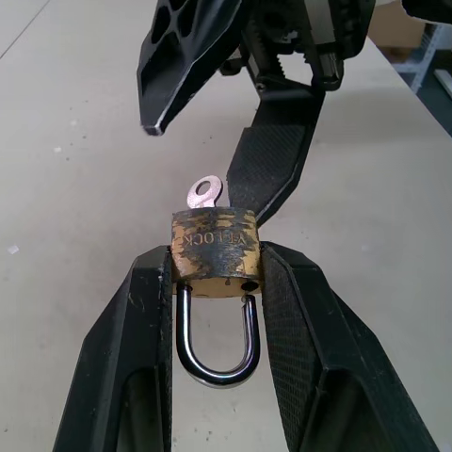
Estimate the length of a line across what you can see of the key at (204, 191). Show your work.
Real size: about 1.0 cm
Edges: (187, 193), (221, 190)
Size in the image = sqrt((221 - 187)^2 + (193 - 190)^2) = 34 px
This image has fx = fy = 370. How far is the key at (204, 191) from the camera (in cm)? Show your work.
Distance from the camera = focal length * real size / size in the image = 370 * 1.0 / 34 = 10.9 cm
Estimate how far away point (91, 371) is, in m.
0.062
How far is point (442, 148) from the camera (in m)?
0.257
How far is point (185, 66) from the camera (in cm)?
8.8
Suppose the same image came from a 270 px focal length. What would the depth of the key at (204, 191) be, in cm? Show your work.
Distance from the camera = focal length * real size / size in the image = 270 * 1.0 / 34 = 7.9 cm
